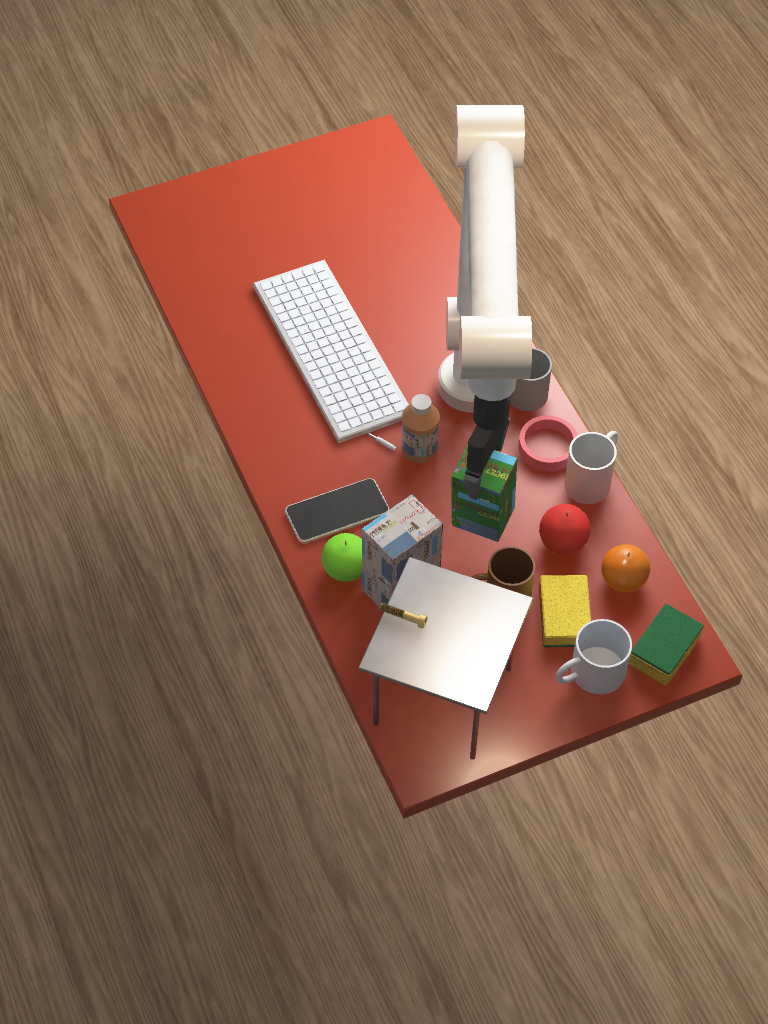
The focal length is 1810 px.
(1) Who's farther from the camera here, pixel (444, 166) or the bolt near (405, 615)?
Solution: pixel (444, 166)
(2) Does the bottle near (420, 430) sit beyond the 150 cm mark from the camera? Return a boolean.
Solution: true
(3) What's nearer the camera in this picture, the mug near (598, 657) or pixel (317, 279)?
Solution: the mug near (598, 657)
(4) distance from the bolt near (405, 615) to the phone near (336, 510) in centimeters?
Solution: 37 cm
